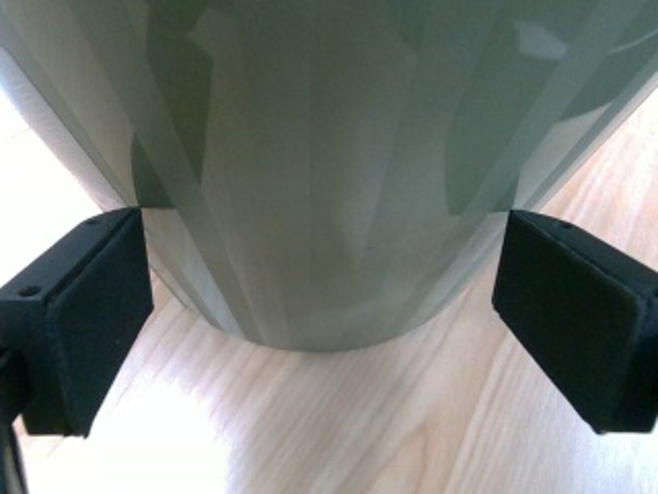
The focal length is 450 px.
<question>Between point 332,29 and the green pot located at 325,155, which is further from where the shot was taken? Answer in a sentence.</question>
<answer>Of the green pot located at 325,155 and point 332,29, the more remote from the camera is the green pot located at 325,155.</answer>
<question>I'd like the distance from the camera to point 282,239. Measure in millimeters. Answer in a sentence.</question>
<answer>Relative to the camera, point 282,239 sits at a depth of 104mm.</answer>
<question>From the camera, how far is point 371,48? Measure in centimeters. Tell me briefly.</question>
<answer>The depth of point 371,48 is 6.4cm.</answer>
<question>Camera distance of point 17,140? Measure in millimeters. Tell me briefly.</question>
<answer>From the lens, point 17,140 is about 221mm away.</answer>
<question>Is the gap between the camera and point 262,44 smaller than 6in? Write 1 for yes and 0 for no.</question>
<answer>1</answer>
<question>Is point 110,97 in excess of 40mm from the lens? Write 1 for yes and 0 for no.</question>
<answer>1</answer>
